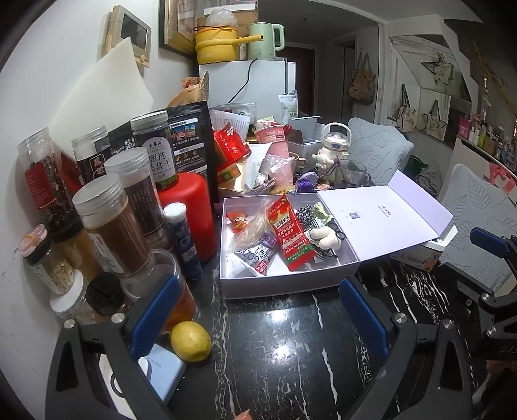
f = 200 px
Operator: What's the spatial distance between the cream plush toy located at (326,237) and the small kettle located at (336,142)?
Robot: Somewhere around 34.9 centimeters.
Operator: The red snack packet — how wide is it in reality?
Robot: I'd say 5.2 centimeters.
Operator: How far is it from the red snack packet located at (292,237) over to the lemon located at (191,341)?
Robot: Straight line: 23.9 centimeters.
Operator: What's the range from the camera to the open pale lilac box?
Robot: 29.6 centimeters or so.
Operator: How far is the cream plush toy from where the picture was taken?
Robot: Roughly 32.4 centimeters.
